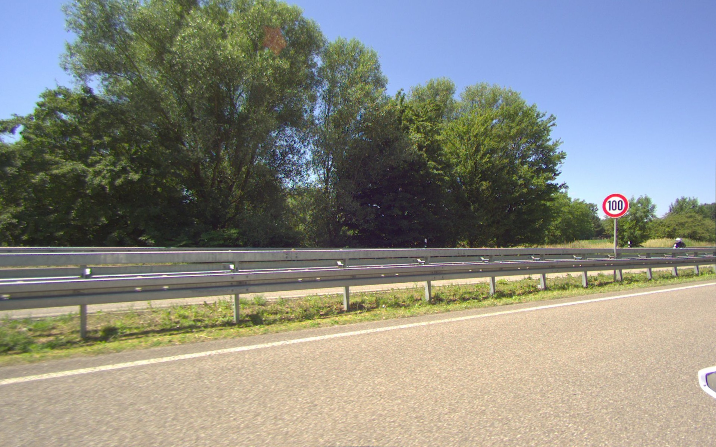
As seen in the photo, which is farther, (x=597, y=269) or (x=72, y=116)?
(x=72, y=116)

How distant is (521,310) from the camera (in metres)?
6.62

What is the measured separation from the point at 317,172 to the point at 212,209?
683cm

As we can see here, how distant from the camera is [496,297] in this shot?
301 inches

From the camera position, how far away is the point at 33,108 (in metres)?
19.7

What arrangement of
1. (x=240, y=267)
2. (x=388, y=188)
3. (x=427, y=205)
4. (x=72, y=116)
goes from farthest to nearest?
(x=427, y=205) > (x=388, y=188) > (x=72, y=116) > (x=240, y=267)

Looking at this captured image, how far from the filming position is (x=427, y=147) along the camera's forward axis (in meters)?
27.3

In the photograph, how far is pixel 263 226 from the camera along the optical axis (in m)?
21.0

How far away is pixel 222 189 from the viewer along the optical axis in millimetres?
21748

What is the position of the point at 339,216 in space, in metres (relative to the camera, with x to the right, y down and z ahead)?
(-1.61, -0.69, 27.75)

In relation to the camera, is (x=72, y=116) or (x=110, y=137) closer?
(x=110, y=137)

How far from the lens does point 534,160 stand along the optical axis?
108ft

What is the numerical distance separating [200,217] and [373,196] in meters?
11.8

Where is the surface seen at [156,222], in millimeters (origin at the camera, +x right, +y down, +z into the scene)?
(-10670, -179, 19218)

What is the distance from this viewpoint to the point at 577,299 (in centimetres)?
774

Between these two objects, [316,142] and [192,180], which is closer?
[192,180]

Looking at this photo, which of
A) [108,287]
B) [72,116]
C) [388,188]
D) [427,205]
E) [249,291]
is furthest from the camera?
[427,205]

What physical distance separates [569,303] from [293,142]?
87.7 ft

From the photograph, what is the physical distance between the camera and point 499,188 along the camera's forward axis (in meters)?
32.5

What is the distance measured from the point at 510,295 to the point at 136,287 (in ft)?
23.0

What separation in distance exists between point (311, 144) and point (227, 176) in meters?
6.87

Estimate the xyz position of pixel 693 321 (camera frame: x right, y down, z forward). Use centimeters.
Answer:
(551, 152, 607)

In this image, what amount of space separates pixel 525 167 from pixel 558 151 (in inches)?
212
